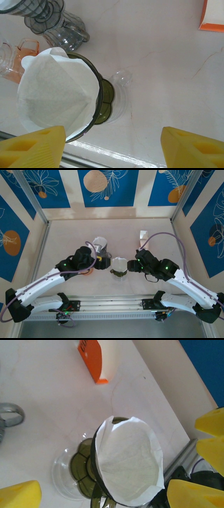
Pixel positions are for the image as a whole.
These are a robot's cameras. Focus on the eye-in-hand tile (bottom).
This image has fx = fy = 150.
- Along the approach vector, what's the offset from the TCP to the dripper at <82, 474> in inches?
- 4.0 inches.
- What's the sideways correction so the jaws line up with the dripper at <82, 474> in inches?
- Left 1.2 inches.
